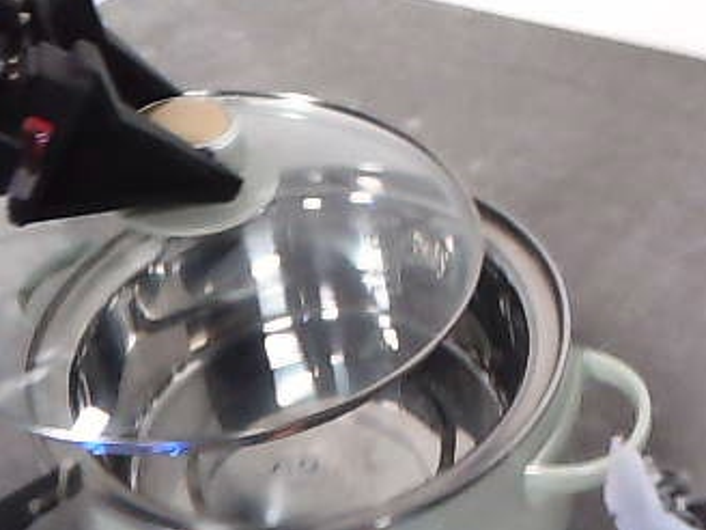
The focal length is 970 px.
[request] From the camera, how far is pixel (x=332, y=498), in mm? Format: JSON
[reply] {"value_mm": 489}
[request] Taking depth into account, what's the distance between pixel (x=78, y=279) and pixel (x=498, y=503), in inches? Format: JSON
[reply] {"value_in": 8.4}
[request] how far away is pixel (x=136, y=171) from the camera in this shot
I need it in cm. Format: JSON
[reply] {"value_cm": 36.6}
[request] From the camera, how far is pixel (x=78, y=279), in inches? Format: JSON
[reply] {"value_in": 17.4}
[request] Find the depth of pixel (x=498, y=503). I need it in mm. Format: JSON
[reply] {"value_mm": 364}
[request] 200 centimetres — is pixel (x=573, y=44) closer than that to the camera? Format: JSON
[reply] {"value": true}
